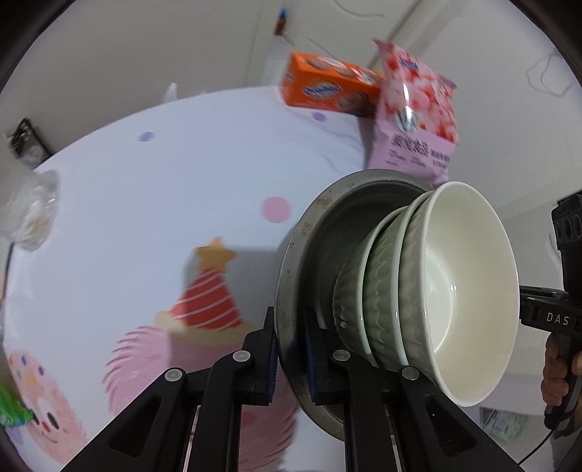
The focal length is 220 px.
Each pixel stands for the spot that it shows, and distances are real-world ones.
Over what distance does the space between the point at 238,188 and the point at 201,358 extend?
13.8 cm

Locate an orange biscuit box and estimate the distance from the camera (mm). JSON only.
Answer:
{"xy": [323, 86], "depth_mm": 188}

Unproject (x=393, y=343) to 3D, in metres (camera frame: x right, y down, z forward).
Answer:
(0.040, 0.035, 0.077)

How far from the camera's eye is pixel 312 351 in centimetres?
8.2

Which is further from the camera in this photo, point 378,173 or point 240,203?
point 240,203

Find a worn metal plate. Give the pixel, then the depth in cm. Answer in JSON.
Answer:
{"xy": [291, 254], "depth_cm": 10.4}

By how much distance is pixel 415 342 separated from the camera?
0.229ft

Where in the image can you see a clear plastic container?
[28, 210]

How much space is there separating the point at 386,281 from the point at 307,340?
4.1 cm

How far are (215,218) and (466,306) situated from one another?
20.3 cm

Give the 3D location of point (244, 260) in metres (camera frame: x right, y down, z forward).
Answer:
(-0.036, 0.004, 0.167)

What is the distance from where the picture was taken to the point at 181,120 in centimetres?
17.9

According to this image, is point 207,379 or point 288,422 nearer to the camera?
point 207,379

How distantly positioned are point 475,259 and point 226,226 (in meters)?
0.188

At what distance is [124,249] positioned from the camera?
0.142 meters

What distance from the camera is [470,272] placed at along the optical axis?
0.401ft

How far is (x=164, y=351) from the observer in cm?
13.6

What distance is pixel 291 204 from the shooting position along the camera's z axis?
188 millimetres

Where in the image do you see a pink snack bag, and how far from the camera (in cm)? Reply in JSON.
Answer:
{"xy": [415, 120], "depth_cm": 16.1}

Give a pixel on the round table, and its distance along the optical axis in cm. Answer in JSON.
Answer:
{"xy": [145, 203], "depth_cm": 15.5}

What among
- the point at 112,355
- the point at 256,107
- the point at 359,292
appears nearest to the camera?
the point at 359,292

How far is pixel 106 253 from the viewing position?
13.7 centimetres

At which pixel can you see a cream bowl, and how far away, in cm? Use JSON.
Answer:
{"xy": [469, 290], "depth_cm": 12.4}
